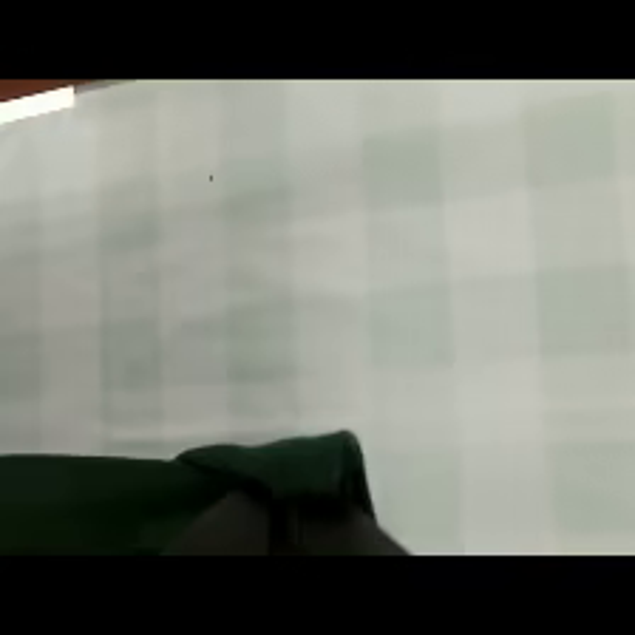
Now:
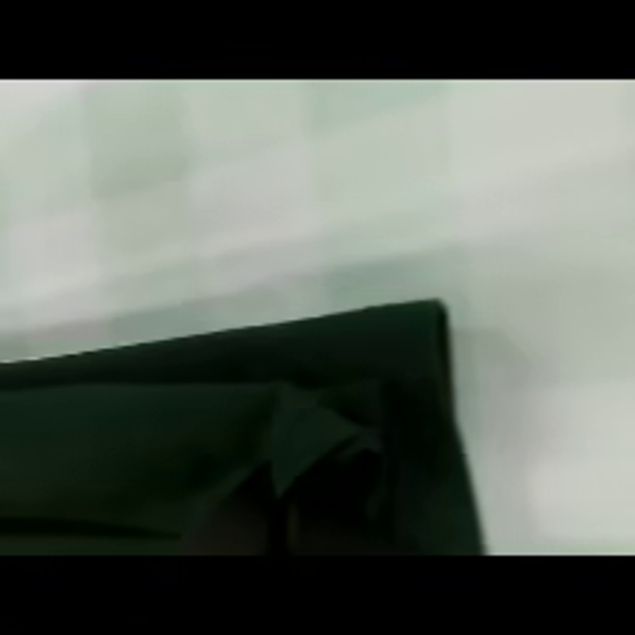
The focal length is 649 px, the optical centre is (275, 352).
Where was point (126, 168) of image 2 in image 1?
[259, 346]
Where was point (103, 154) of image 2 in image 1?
[245, 335]
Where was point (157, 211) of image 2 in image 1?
[278, 375]
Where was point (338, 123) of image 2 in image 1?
[401, 347]
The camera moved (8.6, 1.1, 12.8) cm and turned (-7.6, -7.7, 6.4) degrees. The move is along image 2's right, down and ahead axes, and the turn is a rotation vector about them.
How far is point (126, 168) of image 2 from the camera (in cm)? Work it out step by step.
Same point in image 1: (259, 346)
Lens distortion: small
Without the rotation = (259, 346) rotated by (7.6, 7.7, -6.4) degrees = (341, 256)
Disparity in x = 341 - 126 = 215 px
Pixels from centre = 341 - 275 = 66 px
Depth = (focal length * move right - pixels from centre * move ahead) / disparity = (649 * 8.6 - 66 * 12.8) / 215 = (5581.4 - 844.8) / 215 = 4736.6 / 215 = 22.0 cm
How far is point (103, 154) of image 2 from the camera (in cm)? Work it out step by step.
Same point in image 1: (245, 335)
Lens distortion: small
Without the rotation = (245, 335) rotated by (7.6, 7.7, -6.4) degrees = (326, 247)
Disparity in x = 326 - 103 = 223 px
Pixels from centre = 326 - 275 = 51 px
Depth = (focal length * move right - pixels from centre * move ahead) / disparity = (649 * 8.6 - 51 * 12.8) / 223 = (5581.4 - 652.8) / 223 = 4928.6 / 223 = 22.1 cm
